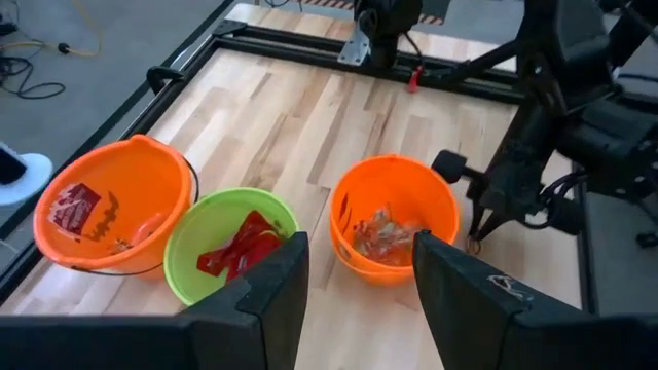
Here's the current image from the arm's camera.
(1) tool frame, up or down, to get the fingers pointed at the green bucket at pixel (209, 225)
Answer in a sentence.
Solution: Shift down.
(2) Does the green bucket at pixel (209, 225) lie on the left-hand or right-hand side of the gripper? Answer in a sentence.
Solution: Pretty sure it's left.
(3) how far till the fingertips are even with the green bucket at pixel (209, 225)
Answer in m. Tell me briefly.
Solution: About 0.276 metres along the axis.
